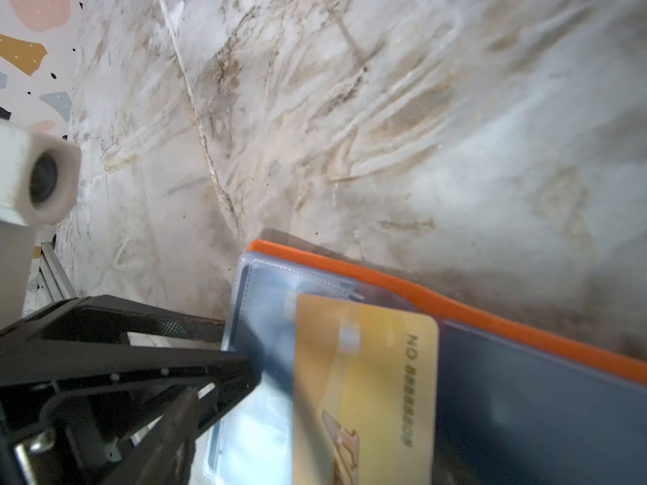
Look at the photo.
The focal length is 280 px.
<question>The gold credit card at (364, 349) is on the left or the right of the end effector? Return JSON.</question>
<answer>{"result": "right"}</answer>
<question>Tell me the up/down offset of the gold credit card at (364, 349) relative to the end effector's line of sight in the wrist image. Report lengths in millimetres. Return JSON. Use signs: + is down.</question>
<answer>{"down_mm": -26}</answer>
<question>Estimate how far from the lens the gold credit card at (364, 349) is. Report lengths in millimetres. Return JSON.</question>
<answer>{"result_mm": 80}</answer>
